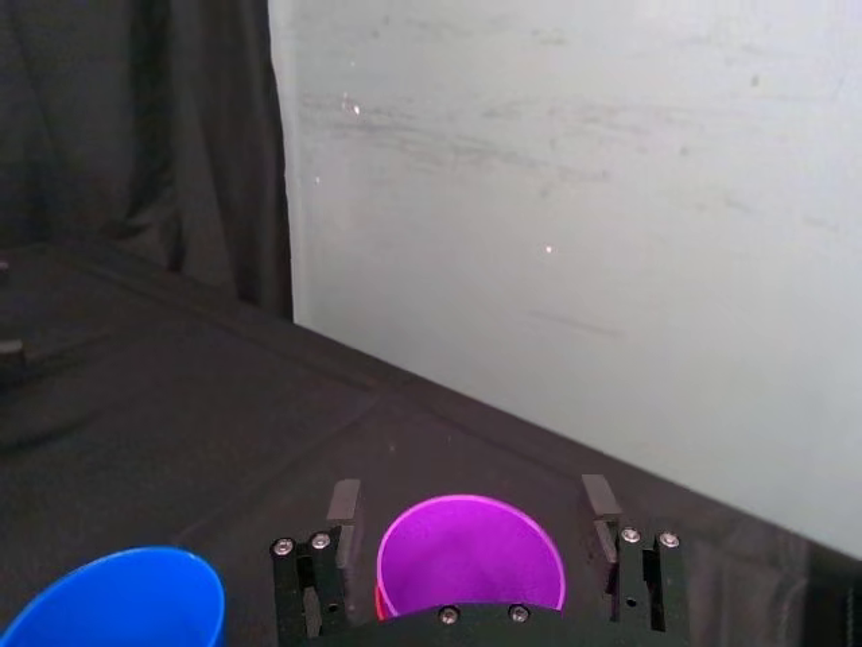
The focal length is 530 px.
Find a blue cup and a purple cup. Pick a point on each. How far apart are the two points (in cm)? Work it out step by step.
Blue cup: pixel (139, 596), depth: about 19.6 cm
Purple cup: pixel (459, 549), depth: about 23.8 cm
Difference in the image plane: about 12.1 cm
Depth difference = 23.8 - 19.6 = 4.2 cm
Straight-line distance = sqrt(difference in the image plane^2 + depth difference^2) = sqrt(12.1^2 + 4.2^2) = 12.8 cm
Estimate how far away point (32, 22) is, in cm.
61.7
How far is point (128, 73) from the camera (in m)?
0.696
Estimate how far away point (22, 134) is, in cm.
64.8
